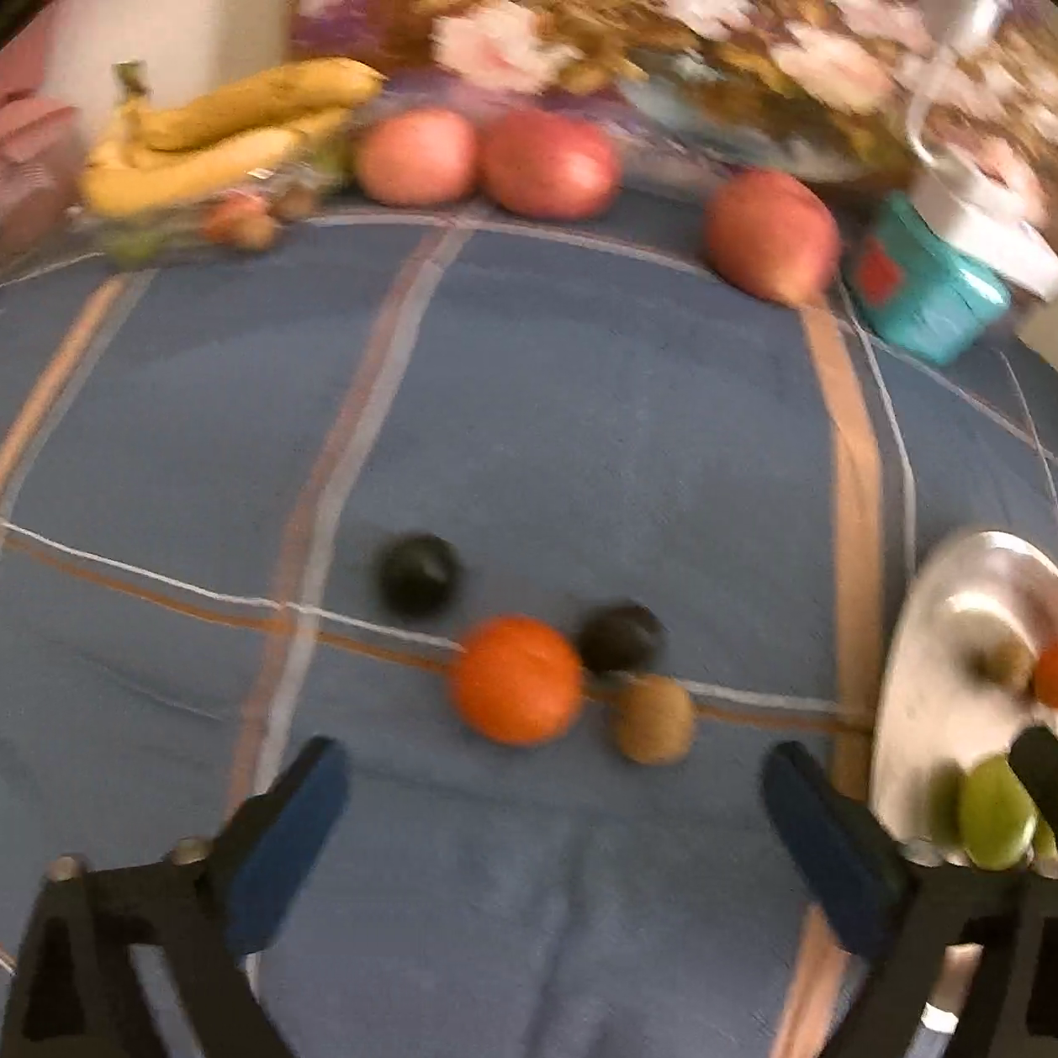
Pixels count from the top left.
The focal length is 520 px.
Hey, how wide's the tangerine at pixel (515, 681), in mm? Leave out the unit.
35
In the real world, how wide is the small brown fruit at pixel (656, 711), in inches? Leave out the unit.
0.9
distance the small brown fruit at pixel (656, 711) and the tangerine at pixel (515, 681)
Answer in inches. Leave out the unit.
1.6
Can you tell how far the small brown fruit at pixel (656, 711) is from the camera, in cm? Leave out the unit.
14.0
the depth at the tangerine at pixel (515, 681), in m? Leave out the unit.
0.132
